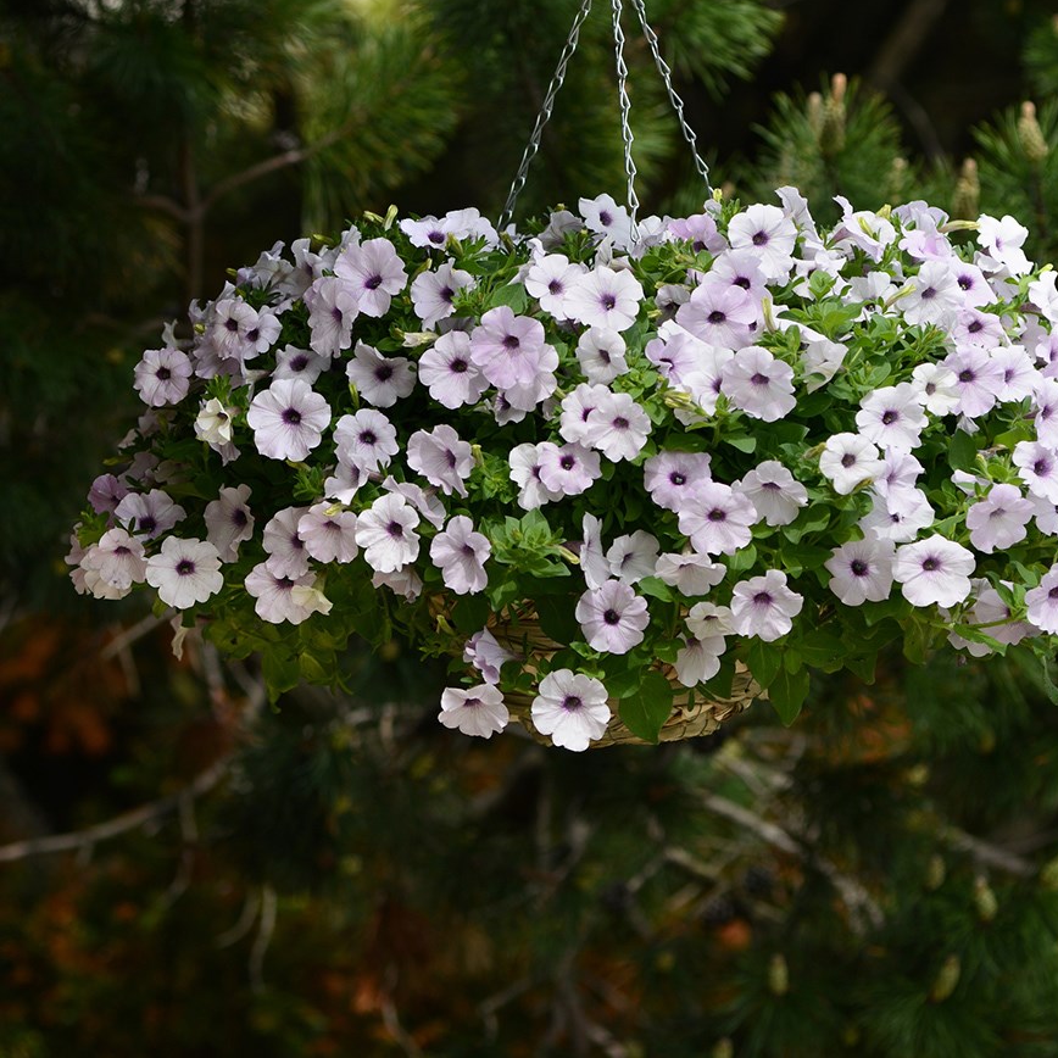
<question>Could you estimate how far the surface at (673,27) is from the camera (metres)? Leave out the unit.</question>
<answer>1.978</answer>
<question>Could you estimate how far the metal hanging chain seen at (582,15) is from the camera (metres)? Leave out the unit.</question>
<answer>1.518</answer>
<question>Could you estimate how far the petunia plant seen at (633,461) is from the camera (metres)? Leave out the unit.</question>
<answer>1.310</answer>
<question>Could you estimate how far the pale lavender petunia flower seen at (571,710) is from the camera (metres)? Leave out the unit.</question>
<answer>1.325</answer>
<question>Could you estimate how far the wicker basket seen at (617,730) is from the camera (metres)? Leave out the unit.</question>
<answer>1.416</answer>
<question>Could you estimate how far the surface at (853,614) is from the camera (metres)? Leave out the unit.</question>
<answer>1.365</answer>
